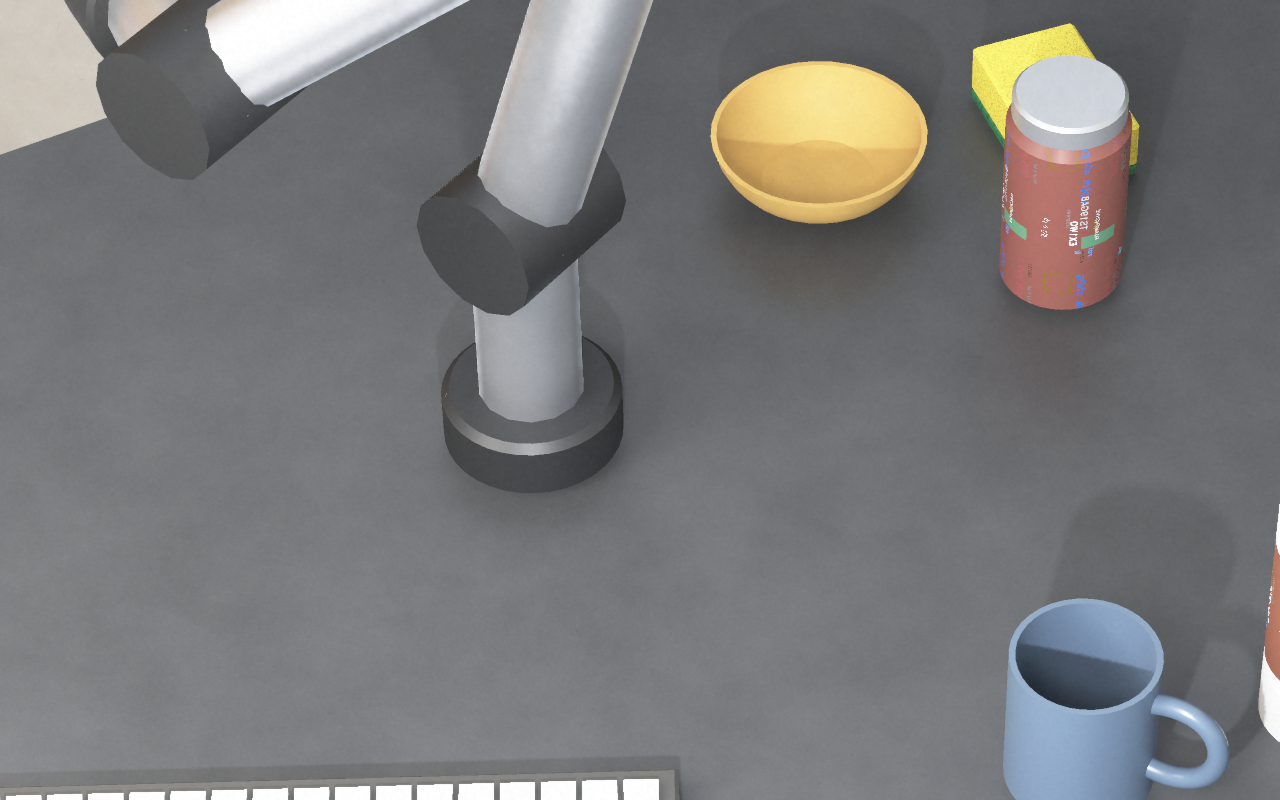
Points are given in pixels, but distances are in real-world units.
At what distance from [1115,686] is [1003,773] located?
6.6cm

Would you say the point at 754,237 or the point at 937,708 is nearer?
the point at 937,708

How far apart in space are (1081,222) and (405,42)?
0.419 meters

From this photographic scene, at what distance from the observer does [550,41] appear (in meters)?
2.094

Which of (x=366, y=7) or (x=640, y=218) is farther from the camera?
(x=640, y=218)

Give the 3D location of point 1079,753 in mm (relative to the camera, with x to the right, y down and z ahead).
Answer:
(199, 160, 2121)

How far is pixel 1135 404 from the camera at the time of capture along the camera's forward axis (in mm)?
2348

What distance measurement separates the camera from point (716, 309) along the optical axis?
2.402m

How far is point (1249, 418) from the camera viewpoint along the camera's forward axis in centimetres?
233.9

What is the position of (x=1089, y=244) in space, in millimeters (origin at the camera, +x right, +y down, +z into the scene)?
(226, -78, 2358)

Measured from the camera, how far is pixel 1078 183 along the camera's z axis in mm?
2325

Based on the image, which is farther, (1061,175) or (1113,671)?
(1061,175)

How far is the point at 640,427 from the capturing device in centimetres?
234.5

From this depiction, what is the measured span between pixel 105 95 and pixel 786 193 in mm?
465

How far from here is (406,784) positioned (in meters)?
2.168

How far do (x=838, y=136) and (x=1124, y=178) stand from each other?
0.644 feet

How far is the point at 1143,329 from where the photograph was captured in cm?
238.5
